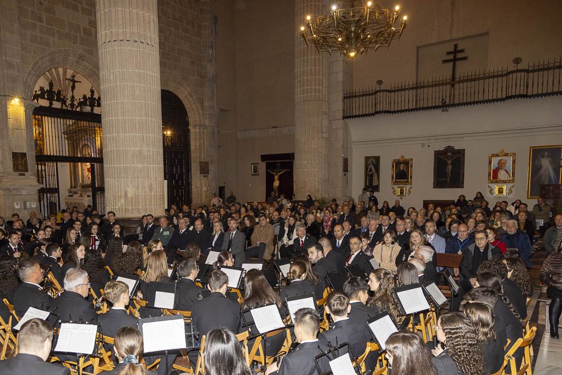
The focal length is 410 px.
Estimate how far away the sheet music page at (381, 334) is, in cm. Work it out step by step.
Edge pixels: (368, 321), (385, 349)
Actual size: about 28.5 cm
Size in pixels = sqrt((385 - 368)^2 + (349 - 321)^2) = 33 px
Depth = focal length * actual size / size in pixels = 410 * 28.5 / 33 = 354.1 cm
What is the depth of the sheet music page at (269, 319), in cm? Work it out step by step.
Edge pixels: (253, 322), (280, 314)
Actual size: about 26.5 cm
Size in pixels = sqrt((280 - 253)^2 + (322 - 314)^2) = 28 px
Depth = focal length * actual size / size in pixels = 410 * 26.5 / 28 = 388.0 cm
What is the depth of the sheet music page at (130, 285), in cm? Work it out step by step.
Edge pixels: (117, 276), (133, 293)
Actual size: about 30.2 cm
Size in pixels = sqrt((133 - 117)^2 + (293 - 276)^2) = 23 px
Depth = focal length * actual size / size in pixels = 410 * 30.2 / 23 = 538.3 cm
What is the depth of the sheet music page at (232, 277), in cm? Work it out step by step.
Edge pixels: (222, 271), (243, 271)
Actual size: about 29.5 cm
Size in pixels = 243 - 222 = 21 px
Depth = focal length * actual size / size in pixels = 410 * 29.5 / 21 = 576.0 cm
